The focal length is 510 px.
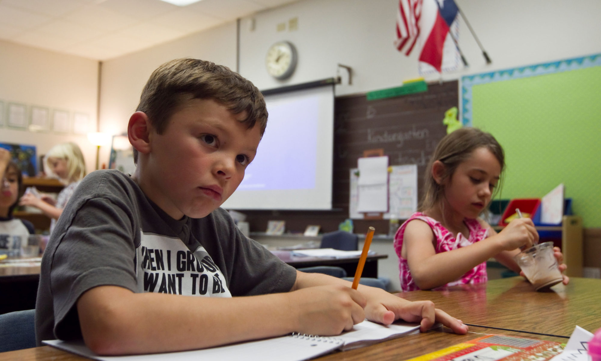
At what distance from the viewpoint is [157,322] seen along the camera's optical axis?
0.58 metres

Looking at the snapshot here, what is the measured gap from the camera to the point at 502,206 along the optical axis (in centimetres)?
367

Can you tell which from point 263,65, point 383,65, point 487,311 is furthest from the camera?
point 263,65

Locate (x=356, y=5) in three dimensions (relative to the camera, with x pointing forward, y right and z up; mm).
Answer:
(4664, 516, 1610)

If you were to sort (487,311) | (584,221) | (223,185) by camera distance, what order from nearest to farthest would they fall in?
(223,185) < (487,311) < (584,221)

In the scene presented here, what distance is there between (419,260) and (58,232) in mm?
965

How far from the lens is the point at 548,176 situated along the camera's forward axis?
3.52 metres

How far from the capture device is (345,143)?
4734 mm

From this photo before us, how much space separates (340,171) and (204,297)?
414cm

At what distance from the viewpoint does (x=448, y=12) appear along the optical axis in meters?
3.76

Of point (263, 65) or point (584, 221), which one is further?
point (263, 65)

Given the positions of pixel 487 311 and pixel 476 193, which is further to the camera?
pixel 476 193

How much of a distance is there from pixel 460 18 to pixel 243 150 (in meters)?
3.66

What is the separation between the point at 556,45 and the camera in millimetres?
3521

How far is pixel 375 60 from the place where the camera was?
4500 millimetres

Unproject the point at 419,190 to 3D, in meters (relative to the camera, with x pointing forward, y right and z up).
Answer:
(4.19, 0.99, -0.09)

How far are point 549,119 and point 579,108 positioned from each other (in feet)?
0.65

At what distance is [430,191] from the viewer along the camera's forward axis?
1.68 meters

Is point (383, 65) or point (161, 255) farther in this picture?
point (383, 65)

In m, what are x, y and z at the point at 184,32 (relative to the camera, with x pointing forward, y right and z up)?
(5.98, -1.37, 1.75)

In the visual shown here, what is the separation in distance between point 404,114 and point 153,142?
3693 millimetres

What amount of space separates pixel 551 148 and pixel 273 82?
2.82 metres

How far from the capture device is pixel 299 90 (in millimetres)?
4945
